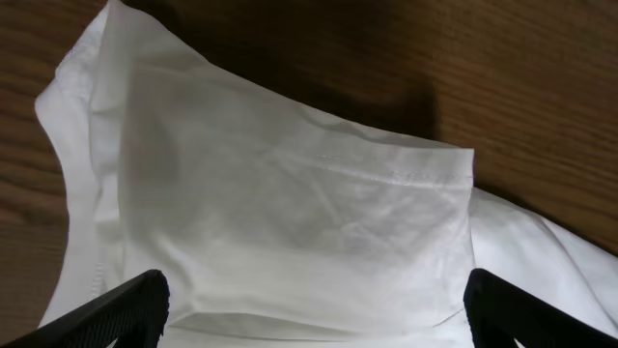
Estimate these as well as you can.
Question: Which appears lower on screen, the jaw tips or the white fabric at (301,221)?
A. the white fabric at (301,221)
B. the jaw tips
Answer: B

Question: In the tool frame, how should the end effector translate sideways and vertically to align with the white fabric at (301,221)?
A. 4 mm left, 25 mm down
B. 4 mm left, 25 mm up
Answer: A

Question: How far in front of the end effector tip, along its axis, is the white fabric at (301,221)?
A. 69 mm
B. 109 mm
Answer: A

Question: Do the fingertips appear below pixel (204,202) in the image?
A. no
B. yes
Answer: B

